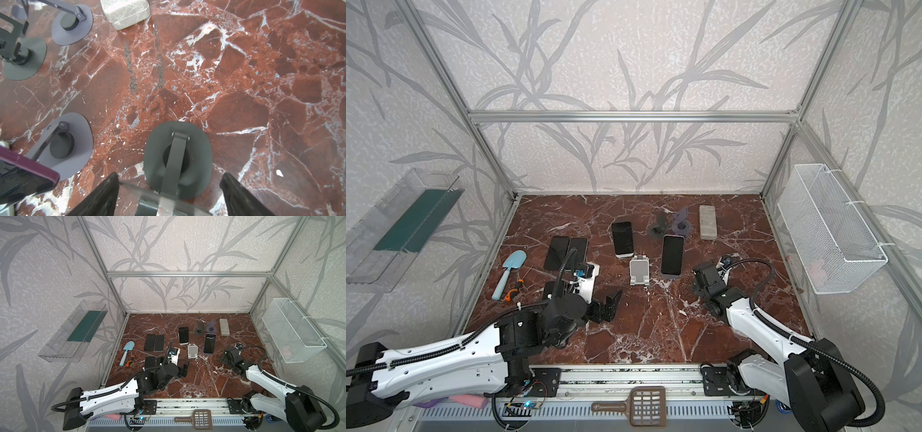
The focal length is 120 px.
From the lens, the surface at (210, 25) is about 0.187 m away.
The distance between the lens and the surface at (266, 121) is 0.145 m.
Checking the surface at (25, 88) against the empty dark stand @ (196, 149), the farther from the camera turns out to be the surface at (25, 88).
Between the surface at (210, 25) and the empty dark stand @ (196, 149), the distance is 0.174 m.
The surface at (56, 109) is at a depth of 0.187 m.
Looking through the camera, the surface at (79, 78) is about 0.195 m away.
From the look of it, the surface at (199, 160) is 0.144 m from the camera.
